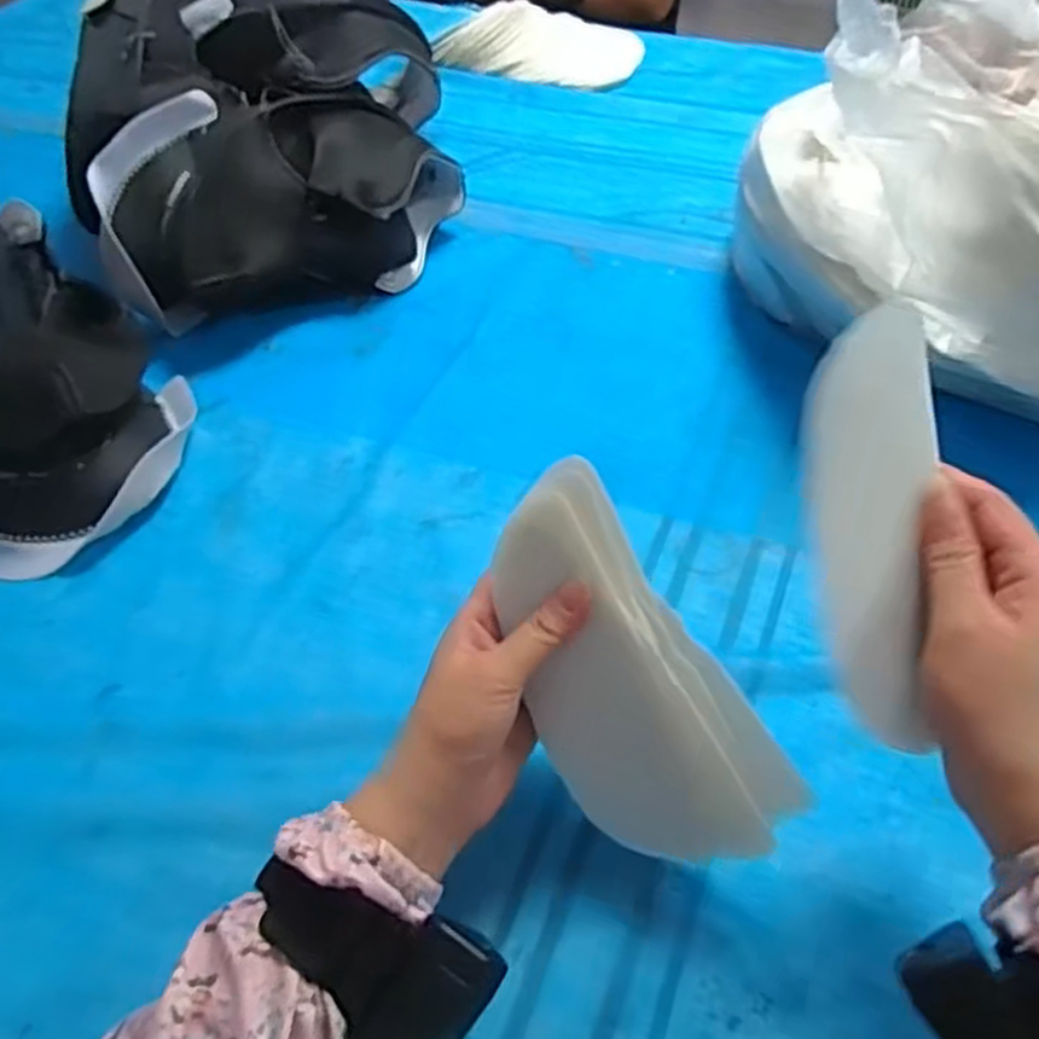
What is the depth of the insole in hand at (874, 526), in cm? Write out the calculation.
Edge pixels: (885, 302), (885, 742)
Physical size: about 17.0 cm
Size in the image = 742 - 302 = 440 px
Focal length: about 890 px
Distance = focal length * physical size / size in the image = 890 * 17.0 / 440 = 34.4 cm
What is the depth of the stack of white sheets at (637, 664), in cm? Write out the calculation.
Edge pixels: (518, 502), (756, 858)
Physical size: about 18.8 cm
Size in the image = sqrt((756 - 518)^2 + (858 - 502)^2) = 428 px
Distance = focal length * physical size / size in the image = 890 * 18.8 / 428 = 39.1 cm
